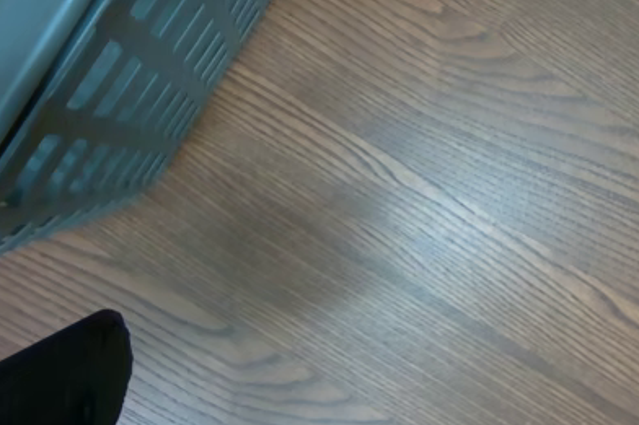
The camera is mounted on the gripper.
In this wrist-cam shot, is the grey slatted basket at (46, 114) on the left or the right side of the fingers? left
Find how much the grey slatted basket is above or below the end effector axis, per the wrist camera. (Unit: inches) Positive means down. -0.6
